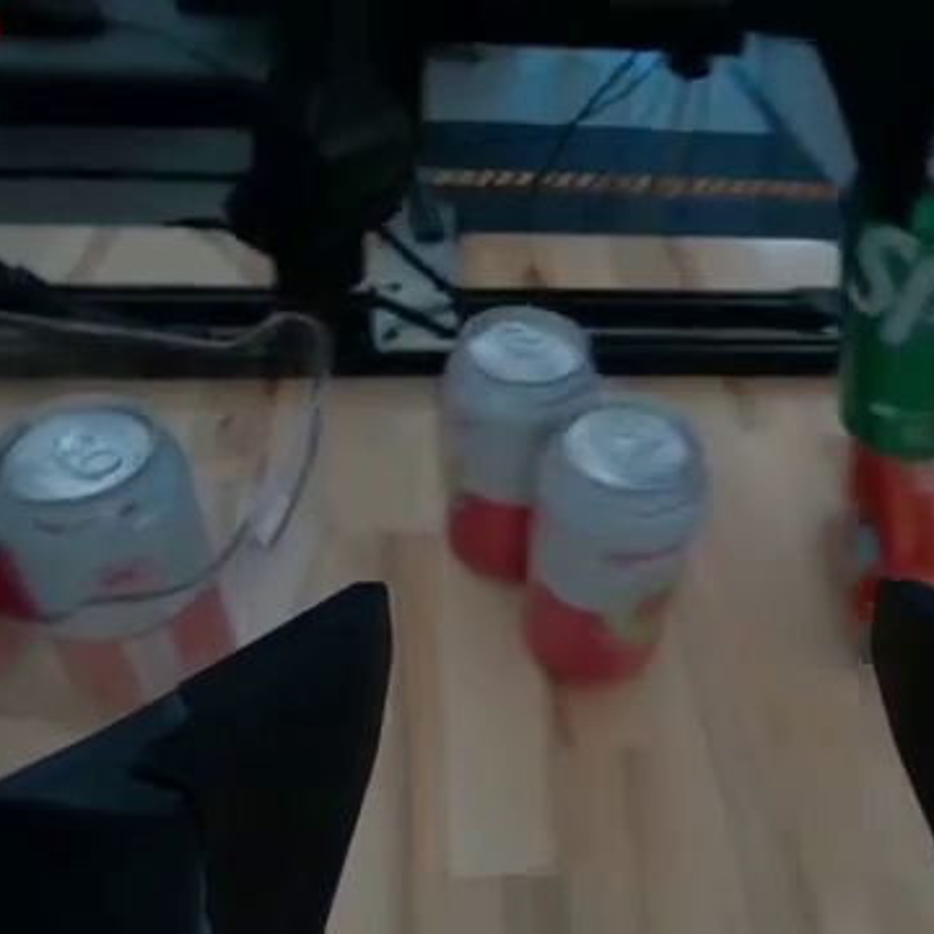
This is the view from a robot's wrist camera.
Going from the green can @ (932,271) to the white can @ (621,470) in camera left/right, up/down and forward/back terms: 10.2 cm left, 6.7 cm down and 2.8 cm forward.
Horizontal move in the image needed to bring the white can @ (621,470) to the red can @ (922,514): right.
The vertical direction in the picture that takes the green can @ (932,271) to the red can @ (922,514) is down.
